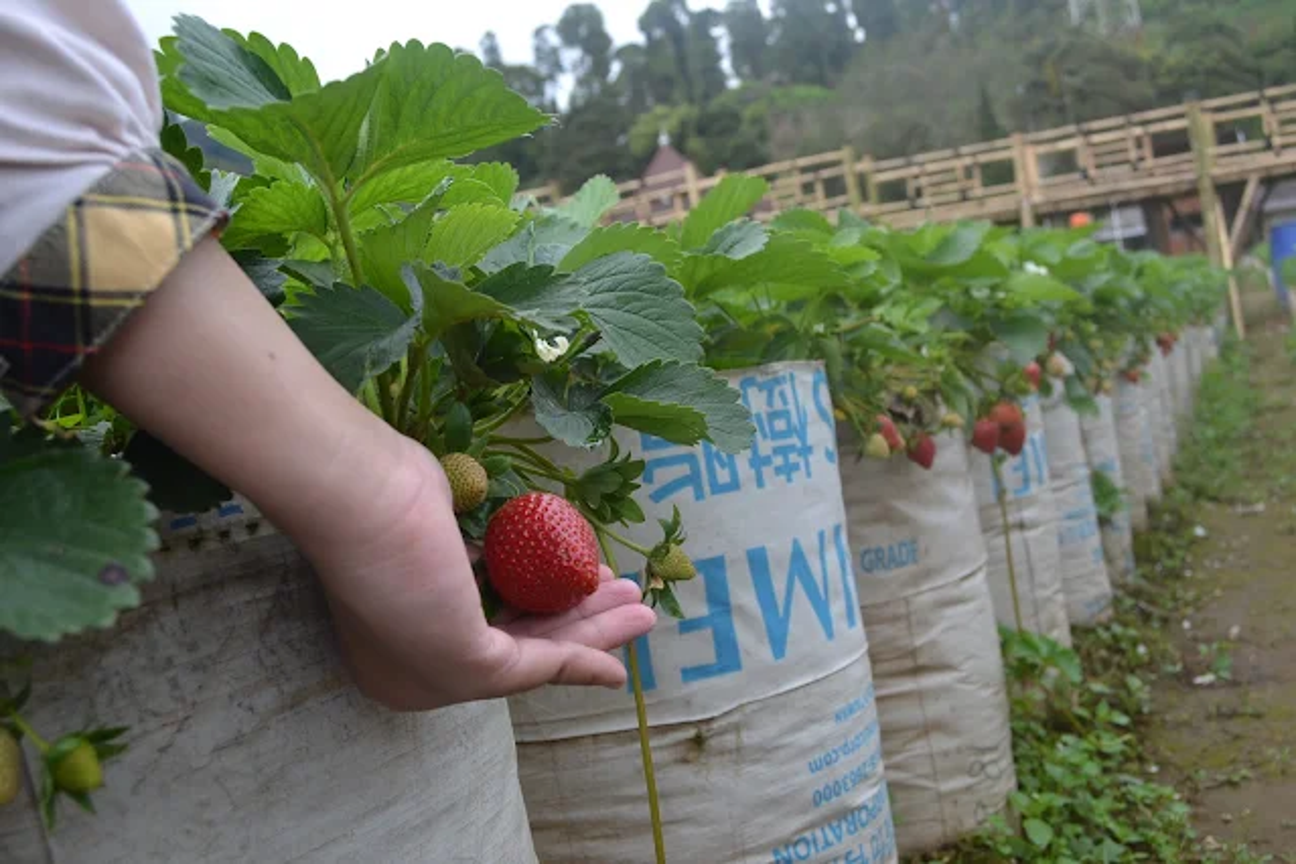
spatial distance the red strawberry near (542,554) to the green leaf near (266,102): 19 centimeters.
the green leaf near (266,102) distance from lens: 70 centimeters.
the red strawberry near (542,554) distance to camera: 74 centimeters.
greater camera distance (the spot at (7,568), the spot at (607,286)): The spot at (607,286).
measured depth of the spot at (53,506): 63 centimeters.
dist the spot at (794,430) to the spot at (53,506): 50 centimeters.
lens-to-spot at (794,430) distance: 106 centimeters.
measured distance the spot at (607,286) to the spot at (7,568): 26 centimeters.
